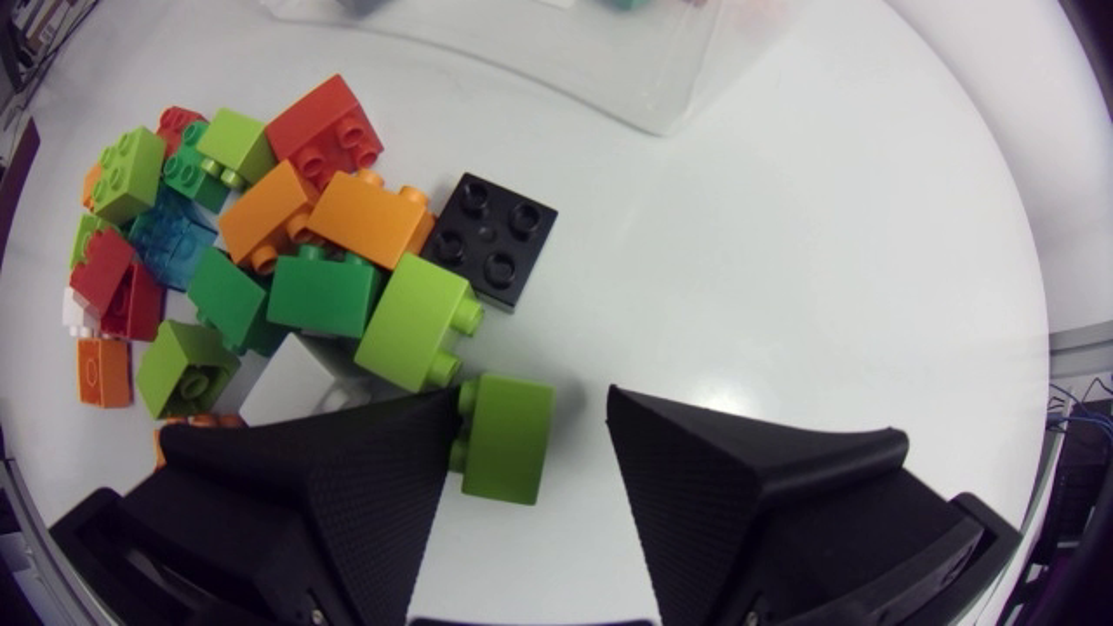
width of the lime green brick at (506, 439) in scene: 0.8 inches
